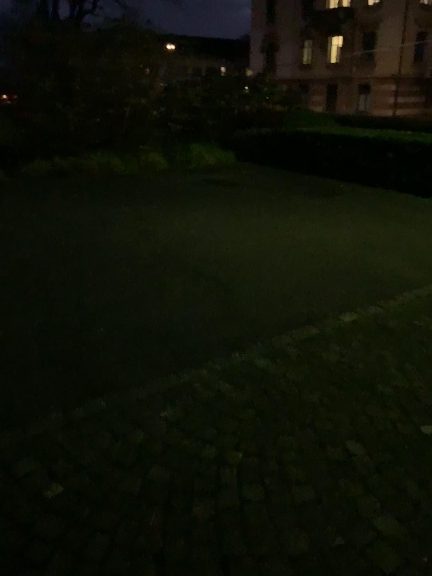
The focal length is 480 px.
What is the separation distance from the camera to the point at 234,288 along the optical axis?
3.66 m

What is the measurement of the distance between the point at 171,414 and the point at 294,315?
4.32 feet

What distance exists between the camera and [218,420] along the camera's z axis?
218cm

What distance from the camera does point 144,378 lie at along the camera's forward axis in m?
2.49

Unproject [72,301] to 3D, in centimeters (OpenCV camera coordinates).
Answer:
(-100, 14, 336)

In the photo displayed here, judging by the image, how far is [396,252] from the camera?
4.55 metres

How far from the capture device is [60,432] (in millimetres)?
2078

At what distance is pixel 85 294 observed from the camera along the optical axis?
11.4 feet

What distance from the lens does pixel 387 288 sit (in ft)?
12.1

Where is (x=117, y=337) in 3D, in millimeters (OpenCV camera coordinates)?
(-585, 333, 2879)

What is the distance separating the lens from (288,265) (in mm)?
4145

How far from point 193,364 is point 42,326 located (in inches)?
40.8

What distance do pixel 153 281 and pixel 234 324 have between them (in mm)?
938

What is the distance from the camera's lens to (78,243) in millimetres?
4684

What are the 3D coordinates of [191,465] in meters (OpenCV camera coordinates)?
(-0.09, 0.72, 1.90)
